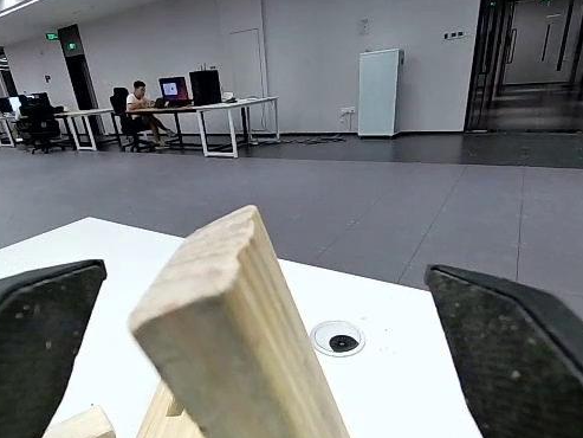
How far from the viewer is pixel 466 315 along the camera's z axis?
0.083 meters

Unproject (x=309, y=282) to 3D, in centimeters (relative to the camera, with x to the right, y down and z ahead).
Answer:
(2.4, 8.6, 48.3)

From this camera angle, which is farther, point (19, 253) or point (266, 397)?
point (19, 253)

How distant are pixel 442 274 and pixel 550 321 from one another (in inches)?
1.22

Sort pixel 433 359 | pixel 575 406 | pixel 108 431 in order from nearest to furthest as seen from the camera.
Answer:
pixel 575 406 → pixel 108 431 → pixel 433 359

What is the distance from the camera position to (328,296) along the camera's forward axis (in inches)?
17.63

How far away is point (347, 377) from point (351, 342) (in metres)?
0.047

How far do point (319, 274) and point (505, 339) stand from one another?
1.419 ft

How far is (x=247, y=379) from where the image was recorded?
68 millimetres

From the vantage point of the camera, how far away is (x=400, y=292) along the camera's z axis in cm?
44.8

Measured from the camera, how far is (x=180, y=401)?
0.218ft

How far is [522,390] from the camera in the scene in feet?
0.215

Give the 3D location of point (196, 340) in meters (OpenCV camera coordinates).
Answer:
(-0.017, 0.022, 0.063)

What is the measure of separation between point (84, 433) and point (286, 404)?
0.267 metres

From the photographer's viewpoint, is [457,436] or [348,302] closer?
[457,436]

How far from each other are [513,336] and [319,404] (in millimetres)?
50

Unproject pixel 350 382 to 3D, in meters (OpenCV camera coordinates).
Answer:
(0.054, 0.150, 0.321)

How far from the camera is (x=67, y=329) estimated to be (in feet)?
0.259

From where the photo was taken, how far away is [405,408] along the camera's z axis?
29.3 centimetres

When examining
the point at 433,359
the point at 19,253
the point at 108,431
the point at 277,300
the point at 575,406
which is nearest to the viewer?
the point at 575,406

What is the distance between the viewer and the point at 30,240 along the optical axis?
0.676m

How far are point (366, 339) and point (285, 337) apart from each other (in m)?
0.318
